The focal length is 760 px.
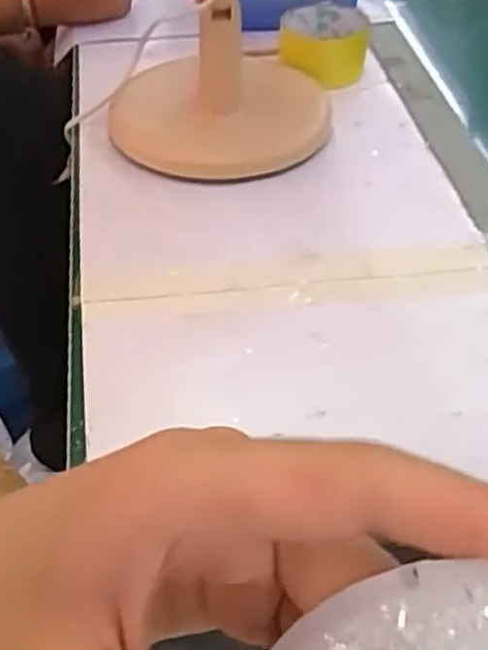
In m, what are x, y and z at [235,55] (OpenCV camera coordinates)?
(-0.009, -0.212, 0.649)

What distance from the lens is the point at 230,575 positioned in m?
0.159

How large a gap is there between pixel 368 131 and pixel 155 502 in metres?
0.592

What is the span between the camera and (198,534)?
0.147 m

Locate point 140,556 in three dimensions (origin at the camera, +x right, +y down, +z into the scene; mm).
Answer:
(-21, 47, 147)

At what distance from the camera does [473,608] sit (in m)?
0.137

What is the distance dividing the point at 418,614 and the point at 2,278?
1.039 m

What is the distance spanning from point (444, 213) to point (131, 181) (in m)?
0.250

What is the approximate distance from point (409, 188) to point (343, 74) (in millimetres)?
168

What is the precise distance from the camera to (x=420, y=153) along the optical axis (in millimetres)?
675

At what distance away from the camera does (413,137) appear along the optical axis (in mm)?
696

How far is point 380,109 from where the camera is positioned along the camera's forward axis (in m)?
0.720

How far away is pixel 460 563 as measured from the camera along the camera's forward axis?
14.2 centimetres

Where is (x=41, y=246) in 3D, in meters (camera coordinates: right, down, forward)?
(-0.279, -0.101, 1.056)

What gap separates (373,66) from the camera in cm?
77.4

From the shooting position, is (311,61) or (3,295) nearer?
(311,61)

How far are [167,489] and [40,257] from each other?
3.168 feet

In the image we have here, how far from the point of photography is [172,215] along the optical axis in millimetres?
639

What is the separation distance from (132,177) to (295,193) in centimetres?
13.4
